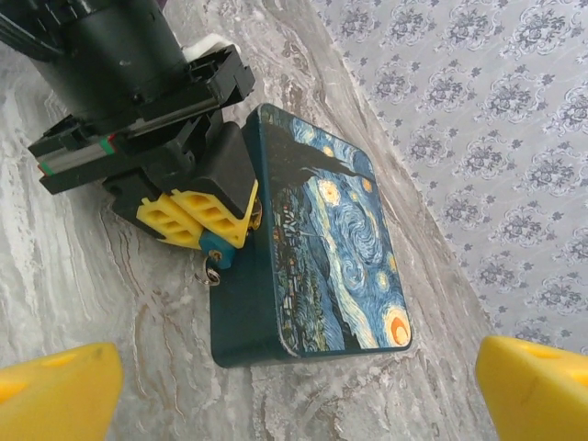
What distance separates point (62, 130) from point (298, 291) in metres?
0.146

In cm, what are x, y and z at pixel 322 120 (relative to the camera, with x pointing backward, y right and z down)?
(-45.1, 3.4, -12.6)

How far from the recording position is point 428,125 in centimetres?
55.9

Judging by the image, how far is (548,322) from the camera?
1.796ft

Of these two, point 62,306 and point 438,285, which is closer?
point 62,306

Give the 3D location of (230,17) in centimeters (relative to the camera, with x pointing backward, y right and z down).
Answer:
(-40.2, -7.3, -22.9)

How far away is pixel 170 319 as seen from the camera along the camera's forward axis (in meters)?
0.227

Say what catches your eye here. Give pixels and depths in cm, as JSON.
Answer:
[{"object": "starry-night box", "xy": [342, 240], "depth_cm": 25.3}, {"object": "padlock", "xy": [219, 250], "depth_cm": 21.2}, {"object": "veined marble table", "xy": [82, 275], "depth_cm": 20.2}]

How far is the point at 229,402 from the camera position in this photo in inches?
9.09

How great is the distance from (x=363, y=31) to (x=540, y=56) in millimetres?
253

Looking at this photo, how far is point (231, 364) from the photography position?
22.5 centimetres

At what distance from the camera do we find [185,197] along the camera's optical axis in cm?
17.0

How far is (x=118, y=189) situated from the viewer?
171 millimetres

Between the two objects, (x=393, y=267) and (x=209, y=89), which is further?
(x=393, y=267)

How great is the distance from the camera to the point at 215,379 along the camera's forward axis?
9.08 inches

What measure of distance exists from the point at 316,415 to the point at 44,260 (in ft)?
0.703

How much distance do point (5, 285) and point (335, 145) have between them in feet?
0.773
